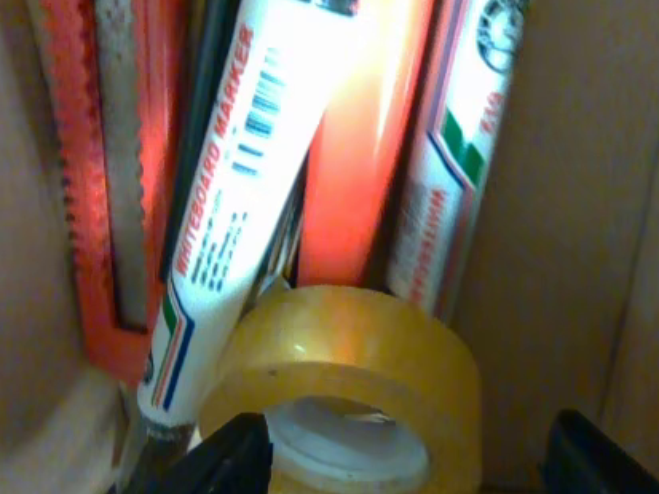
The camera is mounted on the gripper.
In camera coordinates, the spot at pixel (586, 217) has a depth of 10.4cm.
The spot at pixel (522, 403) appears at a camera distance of 12.5cm.
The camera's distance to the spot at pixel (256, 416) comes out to 9.4cm.
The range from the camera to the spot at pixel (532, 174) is 10.4cm.
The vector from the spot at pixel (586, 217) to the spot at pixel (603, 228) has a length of 0.5cm.
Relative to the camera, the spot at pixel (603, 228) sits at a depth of 10.4cm.
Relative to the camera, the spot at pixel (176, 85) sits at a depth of 10.1cm.
